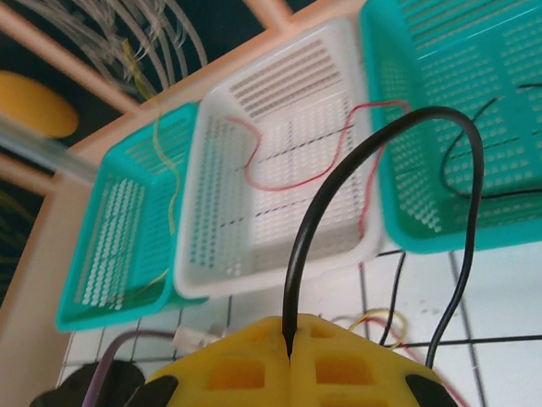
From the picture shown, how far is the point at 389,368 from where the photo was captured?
64 millimetres

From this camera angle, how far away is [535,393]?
29.1cm

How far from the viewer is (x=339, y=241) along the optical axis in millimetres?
453

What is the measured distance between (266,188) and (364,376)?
1.641 feet

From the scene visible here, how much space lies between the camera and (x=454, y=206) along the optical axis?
0.386 meters

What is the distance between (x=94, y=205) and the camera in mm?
671

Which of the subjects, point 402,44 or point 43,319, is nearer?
point 402,44

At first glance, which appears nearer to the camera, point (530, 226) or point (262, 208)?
point (530, 226)

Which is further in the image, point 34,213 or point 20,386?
point 34,213

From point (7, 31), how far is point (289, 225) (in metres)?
0.539

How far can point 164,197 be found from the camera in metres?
0.725

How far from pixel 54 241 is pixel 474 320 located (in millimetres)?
815

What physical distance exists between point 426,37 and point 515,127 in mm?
175

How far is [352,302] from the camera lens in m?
0.415

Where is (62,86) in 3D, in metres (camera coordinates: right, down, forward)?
(-0.386, -0.217, 0.679)

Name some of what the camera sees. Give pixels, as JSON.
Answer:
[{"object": "black cable", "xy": [303, 228]}, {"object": "black wire", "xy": [502, 194]}]

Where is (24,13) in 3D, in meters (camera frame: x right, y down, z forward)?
(-0.370, -0.285, 0.552)

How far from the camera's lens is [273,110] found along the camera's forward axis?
608 mm
